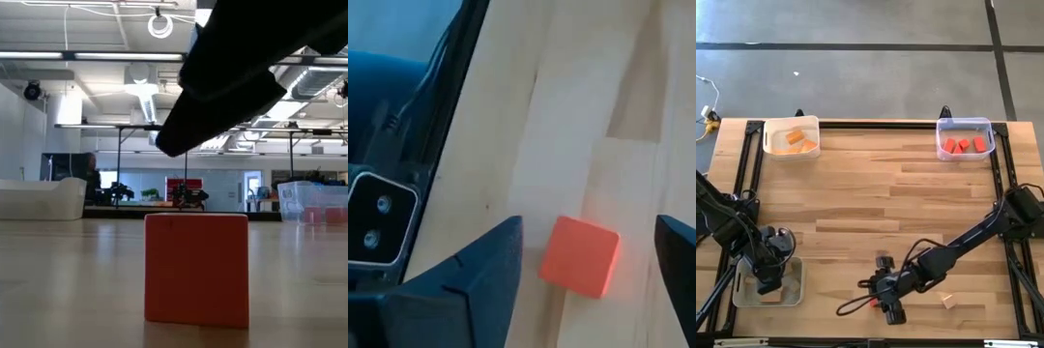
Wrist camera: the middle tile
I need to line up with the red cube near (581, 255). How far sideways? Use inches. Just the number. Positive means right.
-0.1
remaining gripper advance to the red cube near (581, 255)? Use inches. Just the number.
0.7
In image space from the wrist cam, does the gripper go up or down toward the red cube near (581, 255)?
down
